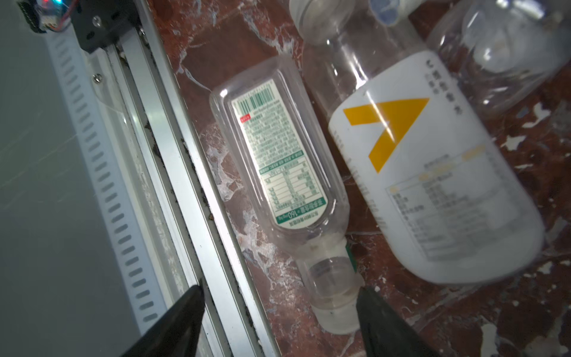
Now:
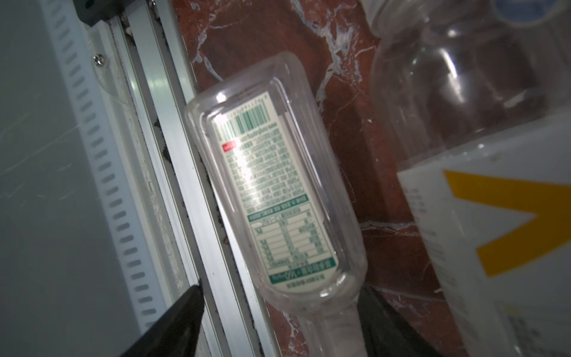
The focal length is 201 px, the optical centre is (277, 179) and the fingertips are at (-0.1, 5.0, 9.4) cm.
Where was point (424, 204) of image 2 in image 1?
[341, 140]
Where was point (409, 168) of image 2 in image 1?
[330, 118]
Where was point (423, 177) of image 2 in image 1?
[336, 119]
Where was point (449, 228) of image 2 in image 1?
[355, 149]
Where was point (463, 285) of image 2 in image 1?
[370, 188]
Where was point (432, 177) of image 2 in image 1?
[339, 117]
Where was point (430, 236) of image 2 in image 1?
[349, 162]
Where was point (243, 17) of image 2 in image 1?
[214, 37]
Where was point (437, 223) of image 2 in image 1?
[349, 150]
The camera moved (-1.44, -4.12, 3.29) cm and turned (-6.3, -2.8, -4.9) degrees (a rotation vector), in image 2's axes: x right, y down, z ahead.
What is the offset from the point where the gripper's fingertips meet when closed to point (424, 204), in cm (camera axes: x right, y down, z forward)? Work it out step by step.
Same point in image 1: (341, 140)
Lens distortion: small
Corrected for the turn = (341, 140) rotated by (6.3, 2.8, 4.9) degrees = (358, 122)
Shift in y = 122 − 204 = -82 px
Pixels from centre = 122 − 179 = -57 px
Depth = (focal length × move down − pixels from centre × move ahead) ÷ shift = (201 × (-4.12) − (-57) × 3.29) ÷ (-82) = (-828.12 − (-187.53)) ÷ (-82) = -640.59 ÷ (-82) = 7.8 cm
Right of the camera = (x − centre x) × depth ÷ focal length = (424 − 277) × 7.8 ÷ 201 = 5.7 cm
Down from the camera = (y − centre y) × depth ÷ focal length = (204 − 179) × 7.8 ÷ 201 = 1.0 cm
From the fingertips = (right, down, depth) − fingertips = (5.7, 1.0, 7.8) − (-0.1, 5.0, 9.4) = (5.8, -4.0, -1.6) cm
If I closed now, would that point be between the fingertips? no
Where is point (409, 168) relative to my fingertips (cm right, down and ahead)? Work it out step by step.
Same point in image 1: (330, 118)
Lens distortion: small, but non-square pixels can throw off triangulation
Estimated depth ≈ 8.6 cm
Right of the camera = (x − centre x) × depth ÷ focal length = (409 − 277) × 8.6 ÷ 201 = 5.6 cm
Down from the camera = (y − centre y) × depth ÷ focal length = (168 − 179) × 8.6 ÷ 201 = -0.5 cm
From the fingertips = (right, down, depth) − fingertips = (5.6, -0.5, 8.6) − (-0.1, 5.0, 9.4) = (5.7, -5.5, -0.8) cm
If I closed now, would that point be between the fingertips? no
